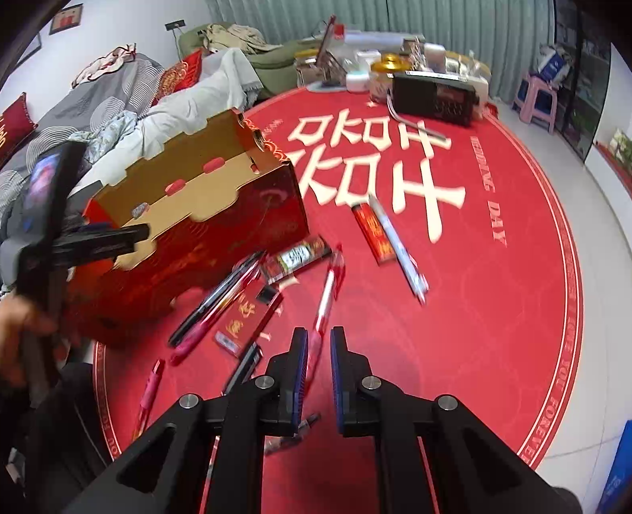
<question>Kindly provide the distance between point (x=227, y=348) and the pale pen at pixel (x=401, y=246).</question>
<answer>It's about 17.9 cm.</answer>
<question>Can you tell how far the pale pen at pixel (x=401, y=246) is from the camera?</question>
<answer>The pale pen at pixel (x=401, y=246) sits about 21.9 cm away.</answer>
<question>I want to know how far point (x=336, y=260) is from the camera.</question>
<answer>Point (x=336, y=260) sits about 23.0 cm away.</answer>
<question>Point (x=368, y=406) vs point (x=413, y=443): how much deeper into the scene is the first?</question>
<answer>Close to 2.1 cm.</answer>
<question>Depth reading at point (x=299, y=292)?</question>
<answer>Close to 21.8 cm.</answer>
